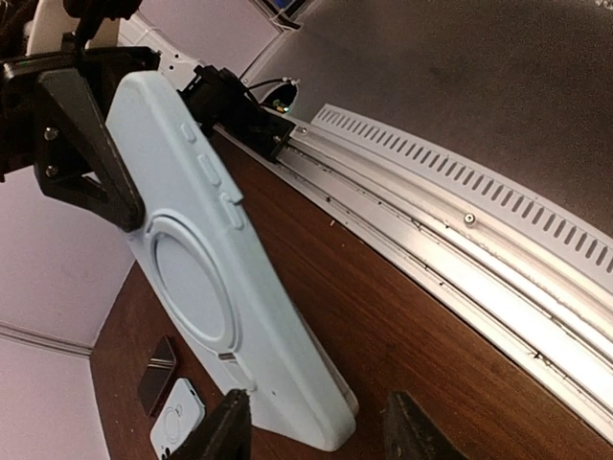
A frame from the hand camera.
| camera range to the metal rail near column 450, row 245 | 0.274 m |
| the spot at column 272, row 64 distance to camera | 0.600 m |
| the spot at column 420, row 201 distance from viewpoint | 0.304 m |
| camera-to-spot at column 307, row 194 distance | 0.404 m |
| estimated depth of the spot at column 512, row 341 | 0.215 m |
